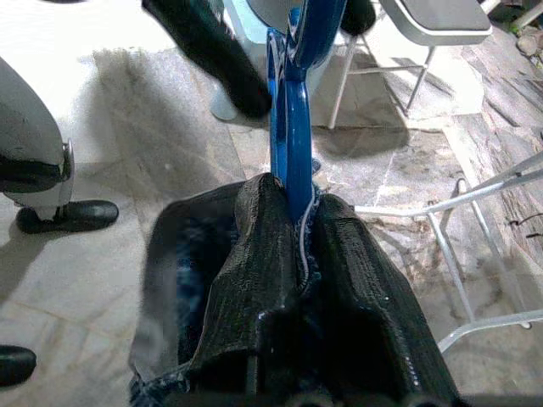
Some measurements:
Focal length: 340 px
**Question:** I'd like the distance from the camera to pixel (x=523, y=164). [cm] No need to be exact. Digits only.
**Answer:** 83

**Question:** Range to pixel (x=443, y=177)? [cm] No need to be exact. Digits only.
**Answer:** 126

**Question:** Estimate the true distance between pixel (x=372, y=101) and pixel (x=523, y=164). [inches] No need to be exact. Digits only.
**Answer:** 22

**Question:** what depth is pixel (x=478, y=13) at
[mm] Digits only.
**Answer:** 999

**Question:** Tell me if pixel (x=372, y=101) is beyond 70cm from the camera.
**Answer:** Yes.

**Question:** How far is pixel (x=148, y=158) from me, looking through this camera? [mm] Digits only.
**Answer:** 876

